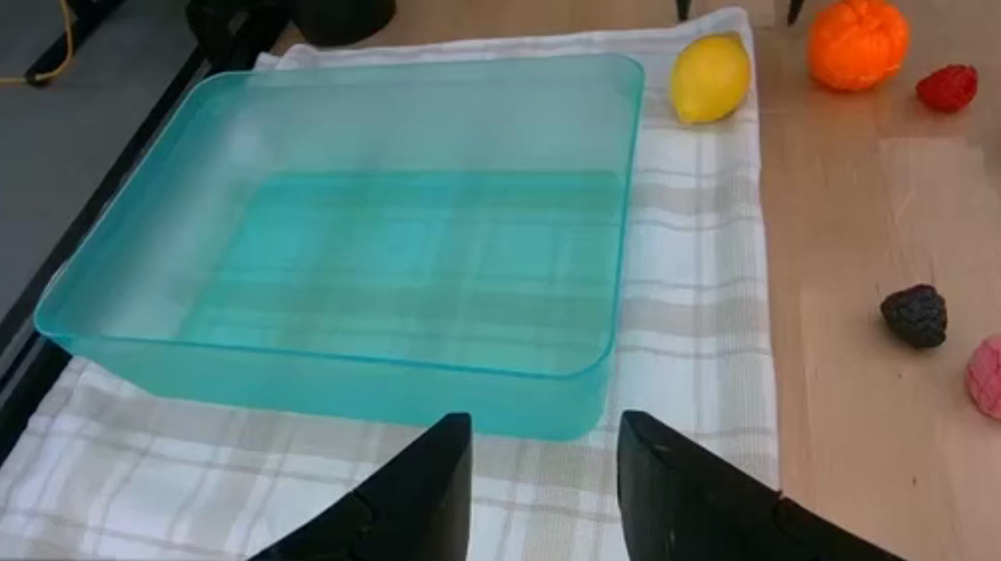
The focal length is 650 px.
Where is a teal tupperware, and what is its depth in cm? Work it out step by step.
Position in the image: (348, 256)
Edge pixels: (116, 196), (622, 252)
Apparent span = sqrt((622 - 116)^2 + (252 - 196)^2) = 509 px
Real span ≈ 25.8 cm
Distance = focal length * real span / apparent span = 650 * 25.8 / 509 = 32.9 cm
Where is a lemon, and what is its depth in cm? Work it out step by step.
Position in the image: (712, 62)
Edge pixels: (710, 36), (710, 120)
Apparent span = 120 - 36 = 84 px
Real span ≈ 4.5 cm
Distance = focal length * real span / apparent span = 650 * 4.5 / 84 = 34.8 cm
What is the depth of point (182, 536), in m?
0.281
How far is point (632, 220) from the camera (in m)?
0.338
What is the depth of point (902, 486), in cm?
24.4
